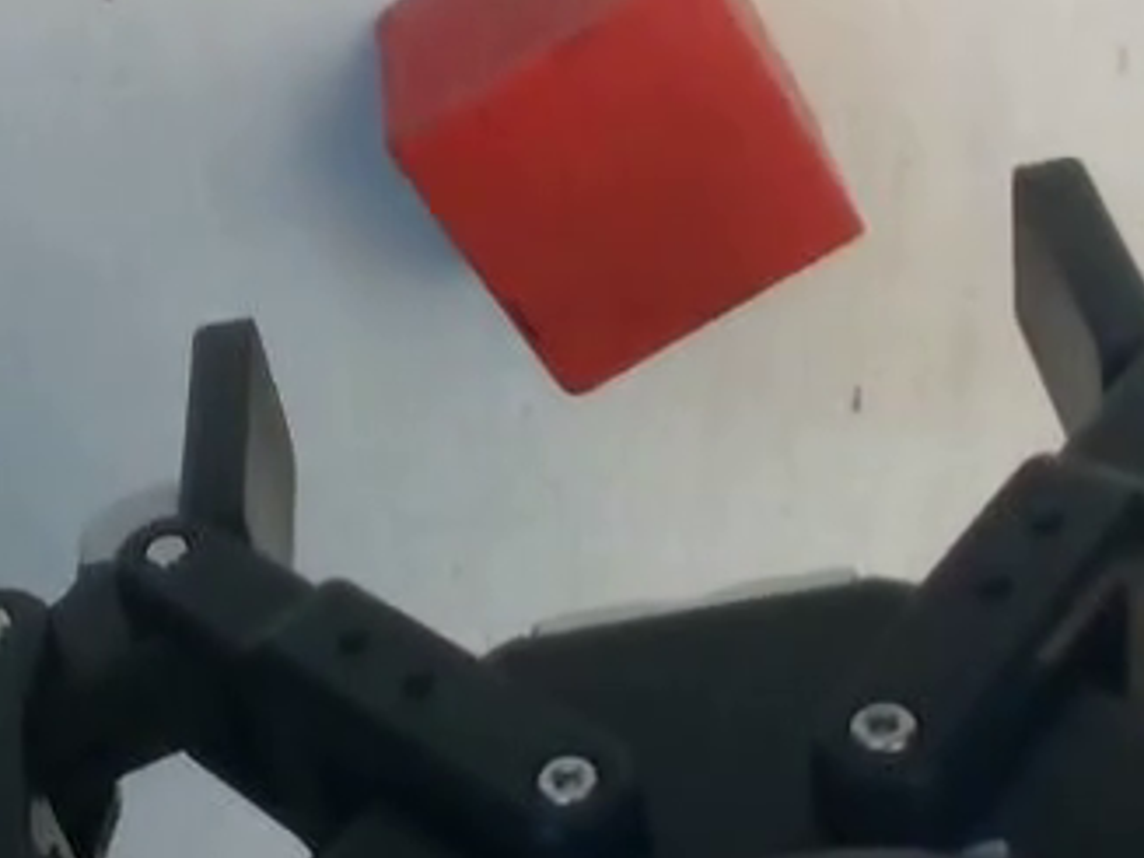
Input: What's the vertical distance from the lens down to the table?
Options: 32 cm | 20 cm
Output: 32 cm
